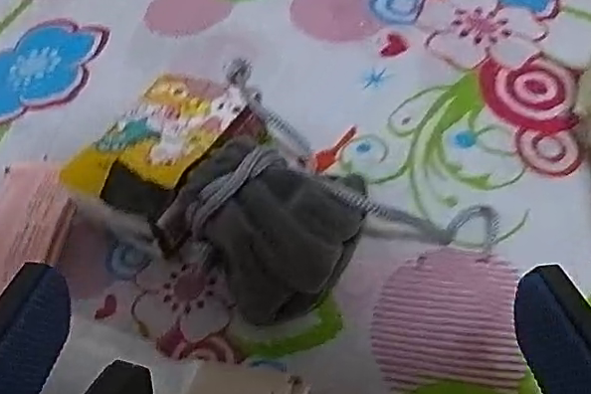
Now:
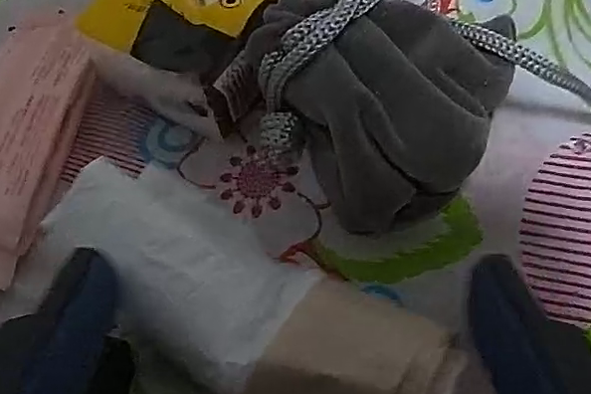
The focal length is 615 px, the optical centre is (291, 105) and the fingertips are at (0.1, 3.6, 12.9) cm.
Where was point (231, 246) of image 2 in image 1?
[166, 334]
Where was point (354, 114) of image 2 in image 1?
[247, 246]
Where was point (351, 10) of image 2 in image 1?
[246, 174]
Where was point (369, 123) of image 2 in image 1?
[257, 252]
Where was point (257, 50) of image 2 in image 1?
[185, 200]
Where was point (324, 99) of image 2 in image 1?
[228, 235]
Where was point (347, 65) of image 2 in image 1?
[243, 212]
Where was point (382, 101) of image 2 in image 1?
[265, 237]
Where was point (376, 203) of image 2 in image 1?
[263, 304]
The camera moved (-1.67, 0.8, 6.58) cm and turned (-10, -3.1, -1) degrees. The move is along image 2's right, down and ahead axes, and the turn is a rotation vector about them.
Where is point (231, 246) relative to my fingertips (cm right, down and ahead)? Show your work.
Match in image 1: (166, 334)
Lens distortion: too large to triangulate
Depth by eye: about 12.3 cm
Right of the camera = (x - centre x) * depth / focal length = (231 - 291) * 12.3 / 615 = -1.2 cm
Down from the camera = (y - centre y) * depth / focal length = (246 - 105) * 12.3 / 615 = 2.8 cm
From the fingertips = (right, down, depth) - fingertips = (-1.2, 2.8, 12.3) - (0.1, 3.6, 12.9) = (-1.3, -0.8, -0.6) cm
Would the fingertips close on that exact spot? yes
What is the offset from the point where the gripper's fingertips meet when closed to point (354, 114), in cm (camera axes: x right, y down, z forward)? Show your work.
Match in image 1: (247, 246)
Lens distortion: small
With the camera's turn undone = (247, 246) rotated by (10, 3.1, 1) degrees = (280, 136)
Shift in x = 280 - 354 = -74 px
Pixels from centre = 280 - 291 = -11 px
Depth = (focal length * move right - pixels from centre * move ahead) / shift = (615 * (-1.67) - (-11) * 6.58) / (-74) = (-1027.05 - (-72.38)) / (-74) = -954.67 / (-74) = 12.9 cm
Right of the camera = (x - centre x) * depth / focal length = (354 - 291) * 12.9 / 615 = 1.3 cm
Down from the camera = (y - centre y) * depth / focal length = (114 - 105) * 12.9 / 615 = 0.2 cm
From the fingertips = (right, down, depth) - fingertips = (1.3, 0.2, 12.9) - (0.1, 3.6, 12.9) = (1.2, -3.4, 0.0) cm
Would the fingertips close on that exact spot? no
